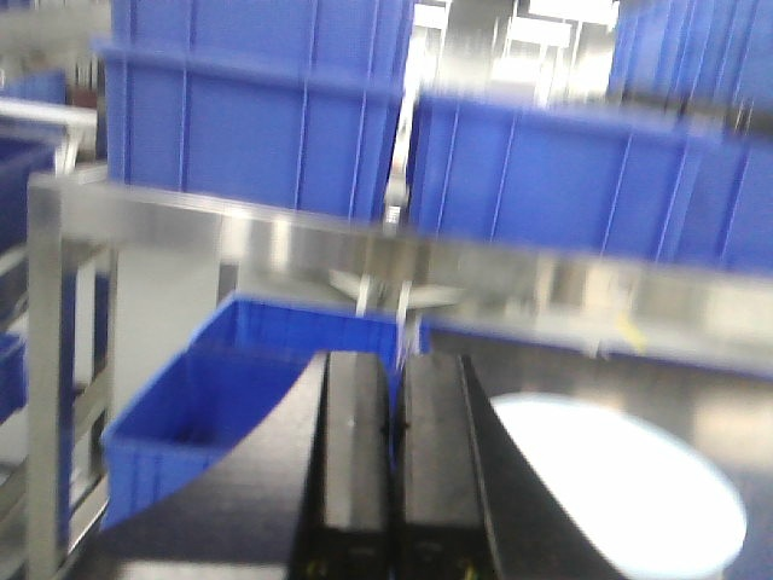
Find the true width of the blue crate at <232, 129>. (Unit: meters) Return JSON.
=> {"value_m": 0.145}
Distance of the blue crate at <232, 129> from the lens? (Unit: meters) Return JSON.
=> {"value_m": 0.655}
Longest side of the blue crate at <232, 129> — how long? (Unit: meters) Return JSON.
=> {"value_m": 0.309}
